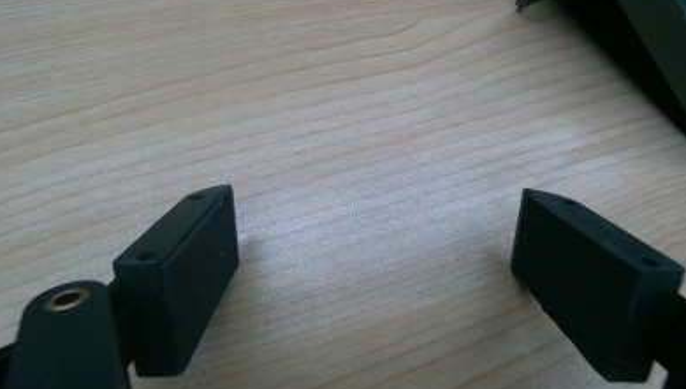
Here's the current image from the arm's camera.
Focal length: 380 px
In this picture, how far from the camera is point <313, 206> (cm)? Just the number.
11.5
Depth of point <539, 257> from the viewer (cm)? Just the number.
8.4
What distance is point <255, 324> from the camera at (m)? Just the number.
0.100
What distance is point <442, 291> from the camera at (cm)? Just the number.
10.4
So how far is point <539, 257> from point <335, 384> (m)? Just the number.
0.056
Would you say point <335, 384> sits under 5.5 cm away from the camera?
No.
